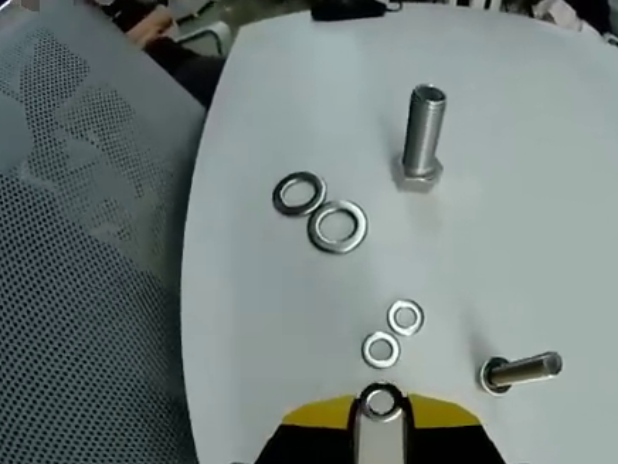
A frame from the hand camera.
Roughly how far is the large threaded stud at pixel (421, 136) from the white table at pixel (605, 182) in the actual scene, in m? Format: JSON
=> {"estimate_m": 0.19}
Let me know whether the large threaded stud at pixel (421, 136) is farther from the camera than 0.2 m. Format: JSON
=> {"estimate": false}
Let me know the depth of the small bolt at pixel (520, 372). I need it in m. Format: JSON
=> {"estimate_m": 0.09}
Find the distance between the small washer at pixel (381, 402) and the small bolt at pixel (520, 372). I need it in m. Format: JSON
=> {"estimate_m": 0.06}
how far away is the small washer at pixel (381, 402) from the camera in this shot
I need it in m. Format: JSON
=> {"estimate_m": 0.12}
